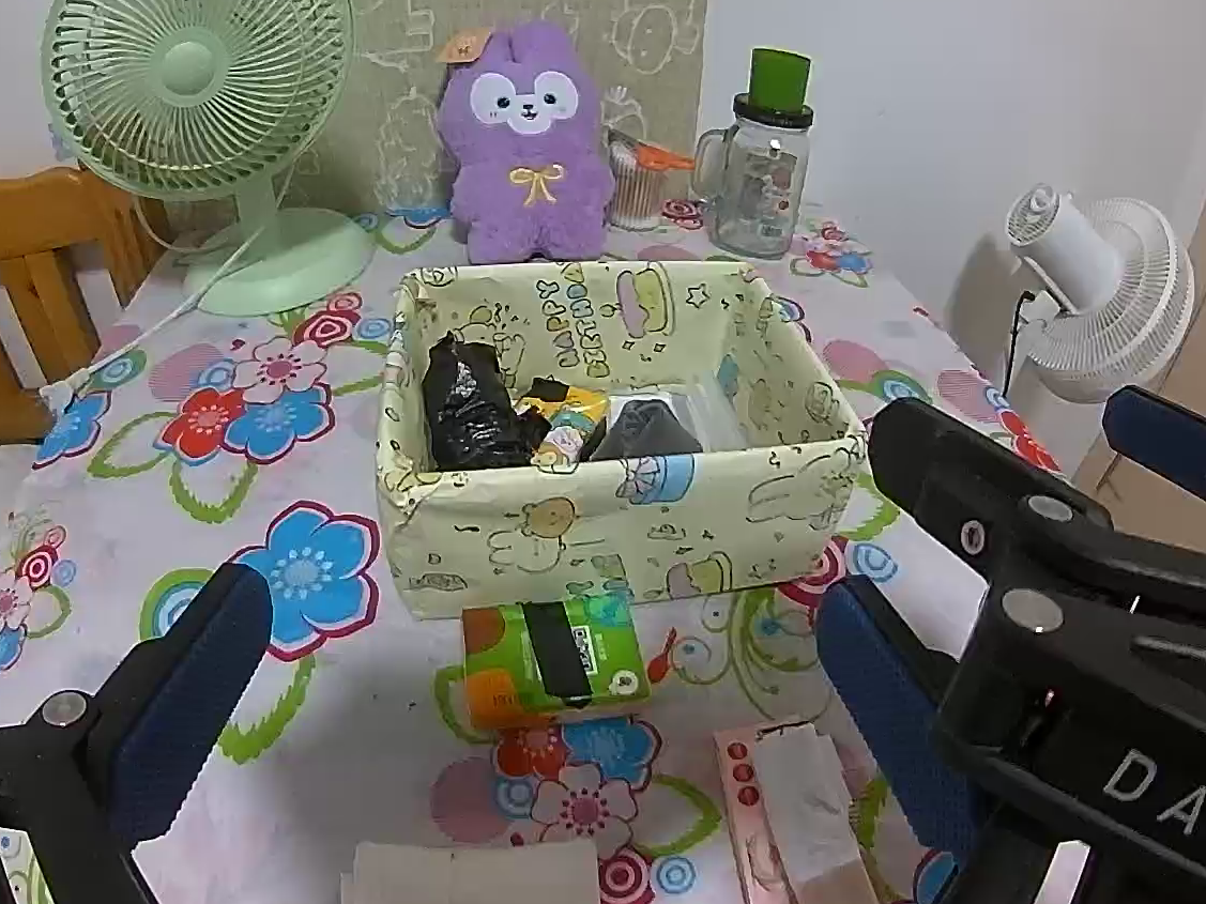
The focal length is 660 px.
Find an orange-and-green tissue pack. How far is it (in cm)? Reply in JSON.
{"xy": [552, 662], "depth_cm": 24.6}
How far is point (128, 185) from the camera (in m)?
0.384
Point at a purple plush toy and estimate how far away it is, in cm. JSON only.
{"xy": [528, 161], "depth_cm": 51.1}
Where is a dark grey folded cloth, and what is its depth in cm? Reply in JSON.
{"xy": [640, 432], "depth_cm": 28.6}
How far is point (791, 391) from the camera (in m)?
0.301
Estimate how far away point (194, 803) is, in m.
0.204
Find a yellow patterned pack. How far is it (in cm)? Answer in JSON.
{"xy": [569, 415], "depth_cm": 34.5}
